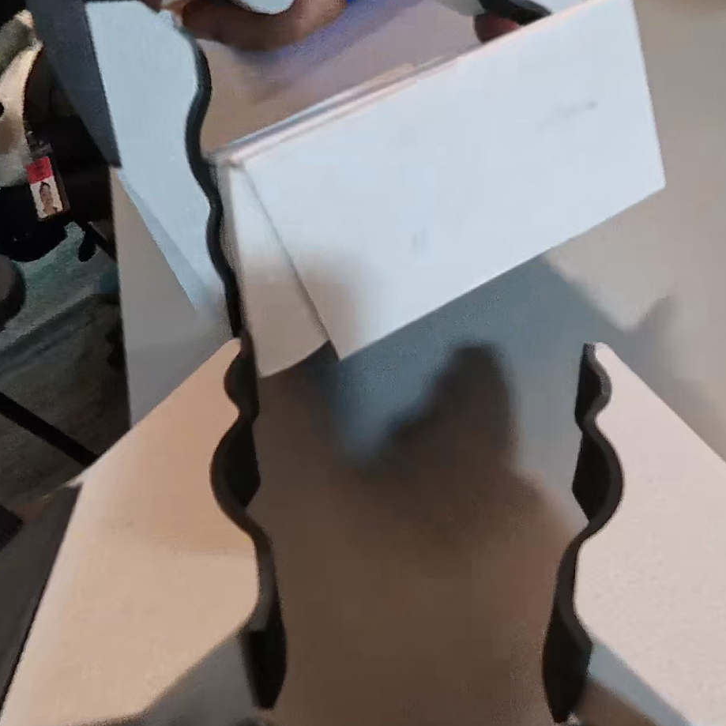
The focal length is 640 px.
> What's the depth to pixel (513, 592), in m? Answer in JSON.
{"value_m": 0.173}
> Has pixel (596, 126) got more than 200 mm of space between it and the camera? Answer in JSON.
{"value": false}
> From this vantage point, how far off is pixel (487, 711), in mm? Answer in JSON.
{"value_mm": 157}
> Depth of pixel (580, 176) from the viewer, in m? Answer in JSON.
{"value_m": 0.167}
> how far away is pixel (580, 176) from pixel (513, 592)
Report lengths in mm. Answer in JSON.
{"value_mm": 116}
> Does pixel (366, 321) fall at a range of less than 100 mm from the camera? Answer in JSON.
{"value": false}
